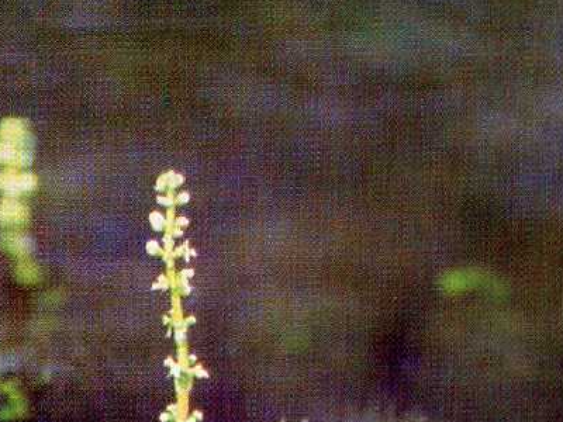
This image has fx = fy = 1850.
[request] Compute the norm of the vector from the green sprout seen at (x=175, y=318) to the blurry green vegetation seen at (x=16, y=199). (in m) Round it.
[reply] Around 0.06 m.
